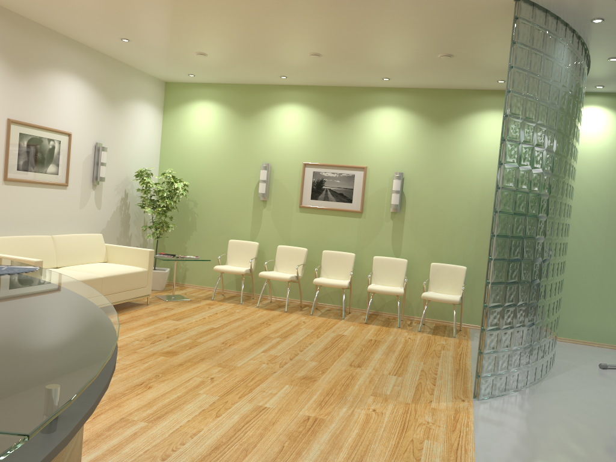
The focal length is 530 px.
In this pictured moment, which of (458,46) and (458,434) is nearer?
(458,434)

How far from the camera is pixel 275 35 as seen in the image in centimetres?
590

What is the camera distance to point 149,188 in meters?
8.26

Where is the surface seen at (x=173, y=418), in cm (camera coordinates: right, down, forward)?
(-91, 126, 359)

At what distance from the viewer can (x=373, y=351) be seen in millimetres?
5820

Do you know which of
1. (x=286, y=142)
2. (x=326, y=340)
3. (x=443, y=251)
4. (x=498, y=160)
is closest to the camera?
(x=498, y=160)

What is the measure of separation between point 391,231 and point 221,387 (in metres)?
4.24

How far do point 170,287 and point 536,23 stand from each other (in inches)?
253

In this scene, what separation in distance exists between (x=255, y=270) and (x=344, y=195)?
1.84 meters

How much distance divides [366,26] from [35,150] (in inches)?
162

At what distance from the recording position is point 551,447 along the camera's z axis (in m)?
3.68

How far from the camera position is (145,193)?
8047 millimetres

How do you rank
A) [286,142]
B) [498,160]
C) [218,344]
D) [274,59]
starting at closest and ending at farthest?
1. [498,160]
2. [218,344]
3. [274,59]
4. [286,142]

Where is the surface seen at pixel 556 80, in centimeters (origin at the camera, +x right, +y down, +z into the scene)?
(224, -136, 480)

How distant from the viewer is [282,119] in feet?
27.2

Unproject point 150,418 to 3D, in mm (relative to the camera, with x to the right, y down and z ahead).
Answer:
(-1050, 1250, 3548)

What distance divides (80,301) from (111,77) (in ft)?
21.9

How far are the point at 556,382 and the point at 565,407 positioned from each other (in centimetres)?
75

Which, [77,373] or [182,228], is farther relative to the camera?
[182,228]

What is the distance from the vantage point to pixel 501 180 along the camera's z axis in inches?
174

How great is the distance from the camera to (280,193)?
8.33 meters

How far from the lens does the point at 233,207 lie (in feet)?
28.1

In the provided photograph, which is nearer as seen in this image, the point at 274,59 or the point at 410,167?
the point at 274,59
